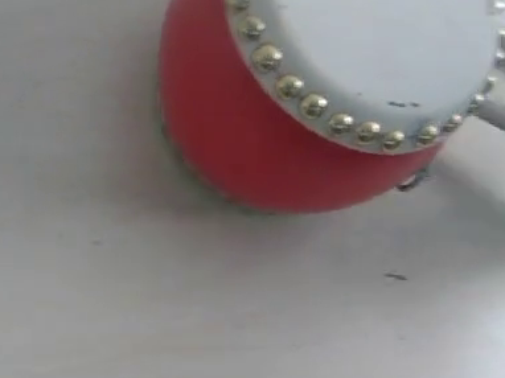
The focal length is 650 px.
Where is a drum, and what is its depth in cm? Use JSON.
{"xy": [312, 91], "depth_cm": 23.2}
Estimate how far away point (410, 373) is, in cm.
34.0
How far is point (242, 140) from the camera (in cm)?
26.2
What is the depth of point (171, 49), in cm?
27.8
